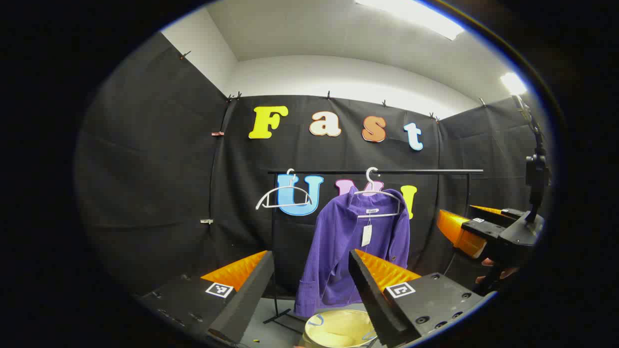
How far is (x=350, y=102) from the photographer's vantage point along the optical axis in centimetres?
117.8

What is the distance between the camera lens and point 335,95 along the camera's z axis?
3.977 feet

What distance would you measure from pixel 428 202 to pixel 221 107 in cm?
194.0

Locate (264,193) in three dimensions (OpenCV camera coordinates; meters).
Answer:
(-0.316, 0.156, 1.081)

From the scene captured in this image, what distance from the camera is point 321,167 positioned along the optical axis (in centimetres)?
111.1

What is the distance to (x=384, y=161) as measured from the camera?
43.95 inches

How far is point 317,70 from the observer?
1.555m

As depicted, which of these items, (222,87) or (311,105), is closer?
(311,105)

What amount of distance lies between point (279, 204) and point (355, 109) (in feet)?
3.315

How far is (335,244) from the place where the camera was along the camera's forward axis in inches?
18.06

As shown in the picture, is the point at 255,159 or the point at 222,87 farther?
the point at 222,87

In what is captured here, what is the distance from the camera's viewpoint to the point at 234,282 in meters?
0.077

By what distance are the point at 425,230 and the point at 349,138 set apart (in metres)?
1.117

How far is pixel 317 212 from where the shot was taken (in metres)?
1.060

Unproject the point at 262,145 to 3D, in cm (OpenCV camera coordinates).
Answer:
(-33.8, -23.4, 111.4)

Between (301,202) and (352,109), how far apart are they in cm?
90.7

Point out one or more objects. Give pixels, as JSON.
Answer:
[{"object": "empty hanger", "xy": [284, 198]}]

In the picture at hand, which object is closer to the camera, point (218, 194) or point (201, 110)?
point (201, 110)
